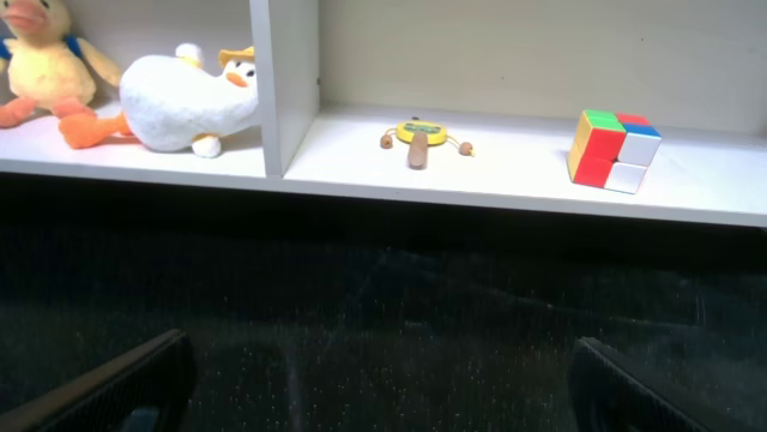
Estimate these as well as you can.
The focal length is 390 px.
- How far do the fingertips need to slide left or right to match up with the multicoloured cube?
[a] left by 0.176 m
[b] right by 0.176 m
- [b] right by 0.176 m
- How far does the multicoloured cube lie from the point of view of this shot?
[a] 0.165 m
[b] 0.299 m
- [b] 0.299 m
